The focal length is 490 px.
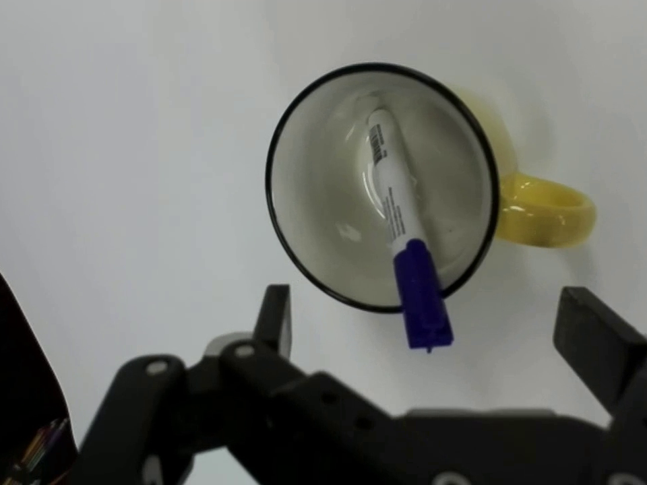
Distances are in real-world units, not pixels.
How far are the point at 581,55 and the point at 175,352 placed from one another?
348 millimetres

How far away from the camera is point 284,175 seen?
21.5 cm

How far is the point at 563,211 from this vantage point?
183 mm

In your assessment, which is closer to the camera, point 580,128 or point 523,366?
point 580,128

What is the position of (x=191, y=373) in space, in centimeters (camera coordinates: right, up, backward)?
(-3.1, -3.0, -11.5)

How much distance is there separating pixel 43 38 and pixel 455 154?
1.074ft

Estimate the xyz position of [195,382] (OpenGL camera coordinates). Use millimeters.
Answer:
(-29, -32, -112)

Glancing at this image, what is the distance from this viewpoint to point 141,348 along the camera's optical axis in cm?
42.7

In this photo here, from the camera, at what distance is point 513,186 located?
23.0 cm

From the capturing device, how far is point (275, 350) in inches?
4.88

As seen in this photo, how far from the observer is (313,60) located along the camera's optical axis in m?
0.280

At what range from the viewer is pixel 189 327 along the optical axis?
391 millimetres

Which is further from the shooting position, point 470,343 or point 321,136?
point 470,343

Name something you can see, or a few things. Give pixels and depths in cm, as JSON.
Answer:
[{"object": "white marker", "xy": [395, 182], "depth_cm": 22.1}]

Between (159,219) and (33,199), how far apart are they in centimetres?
14.8

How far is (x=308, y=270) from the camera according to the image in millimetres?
214

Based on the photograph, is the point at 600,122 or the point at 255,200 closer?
the point at 600,122

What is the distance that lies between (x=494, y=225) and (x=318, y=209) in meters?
0.092
